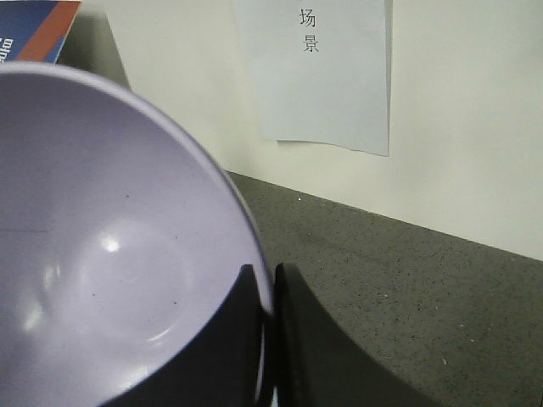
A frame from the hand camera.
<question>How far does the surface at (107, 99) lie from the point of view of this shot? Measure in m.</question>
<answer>about 0.119 metres</answer>
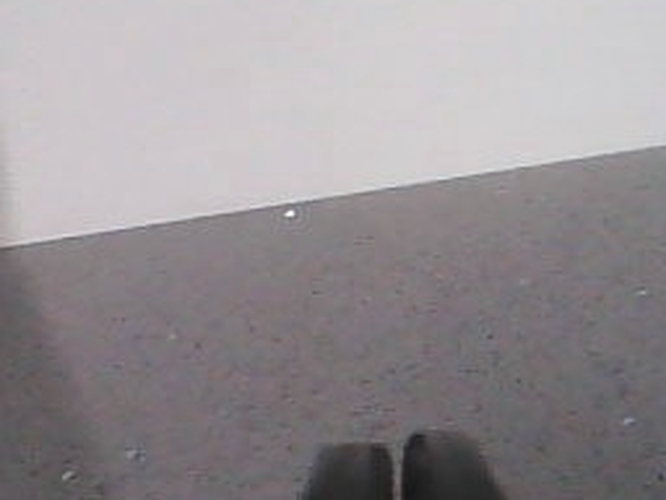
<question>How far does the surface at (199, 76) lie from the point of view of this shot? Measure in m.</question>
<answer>about 0.661 metres</answer>
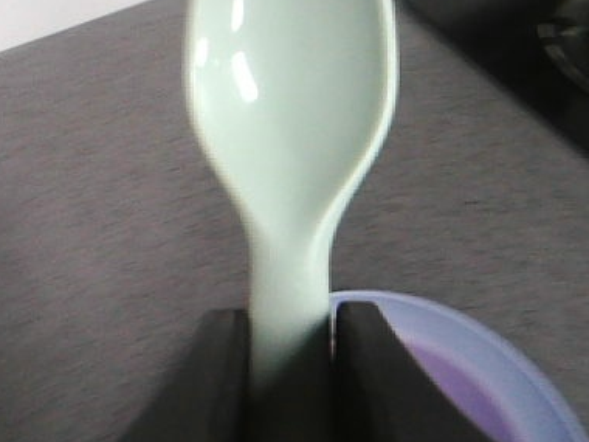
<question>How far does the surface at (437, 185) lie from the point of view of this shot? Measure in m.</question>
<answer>about 0.543 metres</answer>
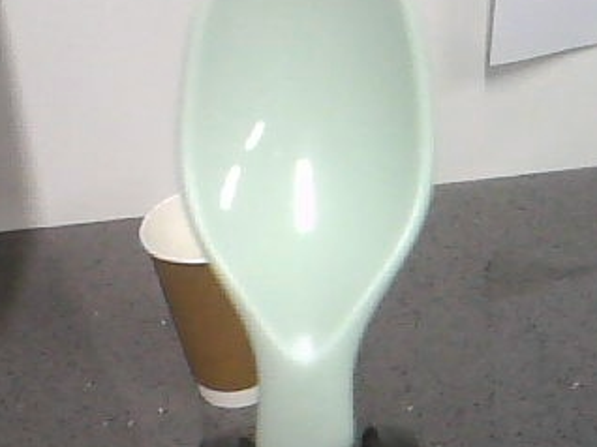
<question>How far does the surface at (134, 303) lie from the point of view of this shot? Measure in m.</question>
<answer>about 0.730 metres</answer>
